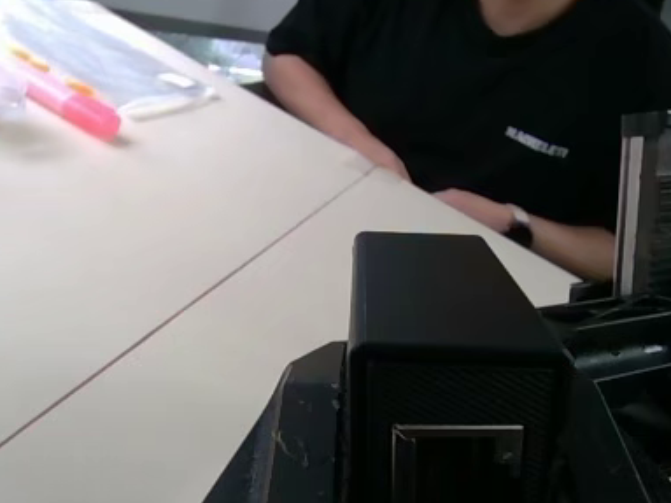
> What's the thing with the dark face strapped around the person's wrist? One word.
Watch
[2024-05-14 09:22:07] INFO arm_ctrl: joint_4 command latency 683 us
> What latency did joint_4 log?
The log shows a joint_4 command latency of 683 us.
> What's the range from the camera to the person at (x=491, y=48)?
The camera is separated from the person at (x=491, y=48) by 86.3 cm.
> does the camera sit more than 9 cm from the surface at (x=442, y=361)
No.
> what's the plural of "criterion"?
It's "criteria".
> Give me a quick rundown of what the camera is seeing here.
The view looks past black gripper hardware onto a pale tabletop with a dark seam running across it. Someone sits at the far side, and at the upper left there's a bright stick-shaped item beside a clear plastic bag.
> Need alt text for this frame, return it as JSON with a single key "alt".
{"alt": "Wrist camera view of a black gripper over a pale table, with a seated person in a dark shirt on the far side"}
